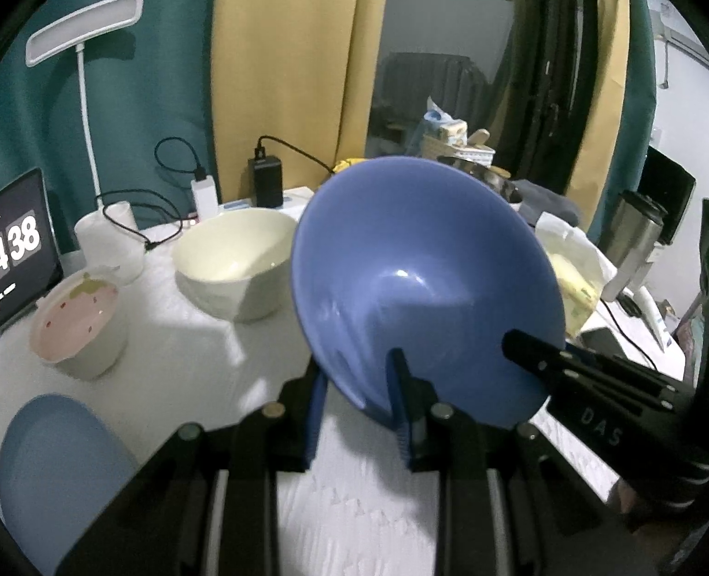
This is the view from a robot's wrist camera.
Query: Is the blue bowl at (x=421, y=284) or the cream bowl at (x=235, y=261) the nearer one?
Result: The blue bowl is nearer the lens.
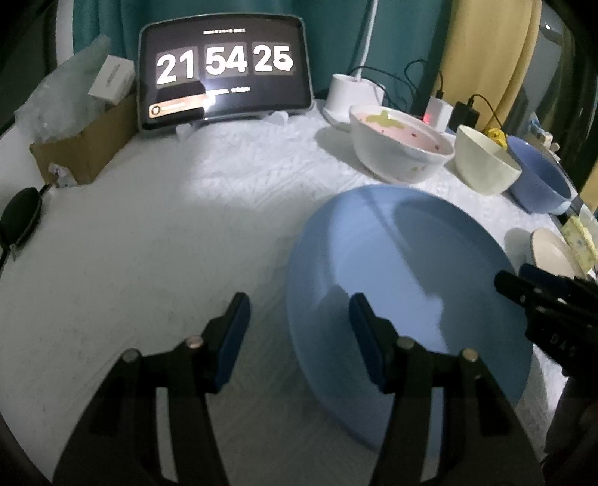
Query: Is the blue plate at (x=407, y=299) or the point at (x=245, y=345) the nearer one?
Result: The point at (x=245, y=345) is nearer the lens.
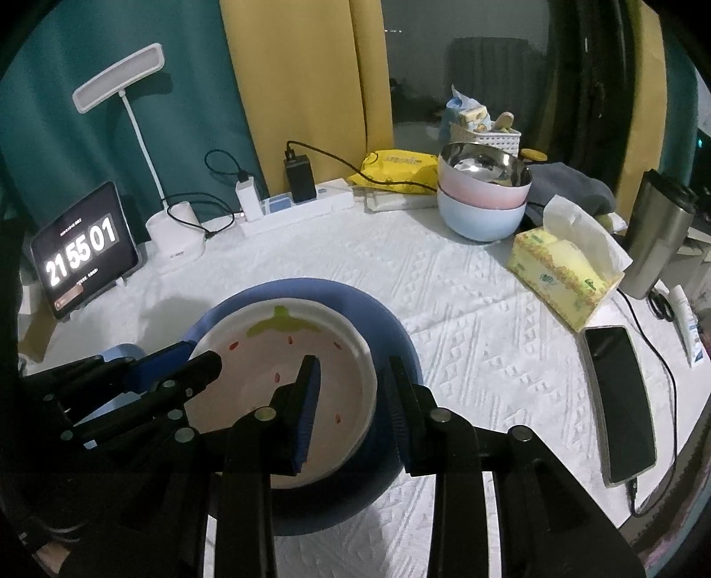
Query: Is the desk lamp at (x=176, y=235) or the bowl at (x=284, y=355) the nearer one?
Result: The bowl is nearer the lens.
